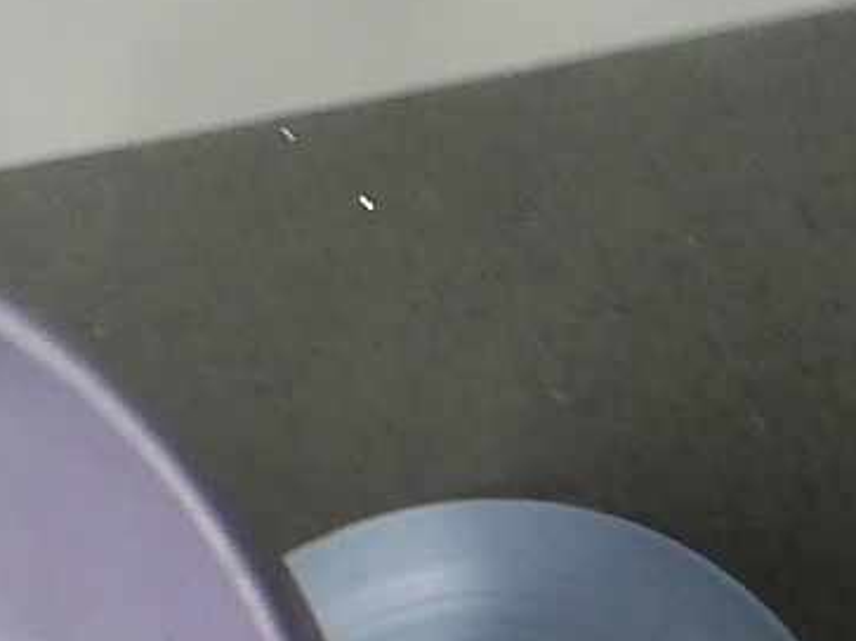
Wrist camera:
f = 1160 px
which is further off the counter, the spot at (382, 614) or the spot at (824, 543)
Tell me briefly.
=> It's the spot at (382, 614).
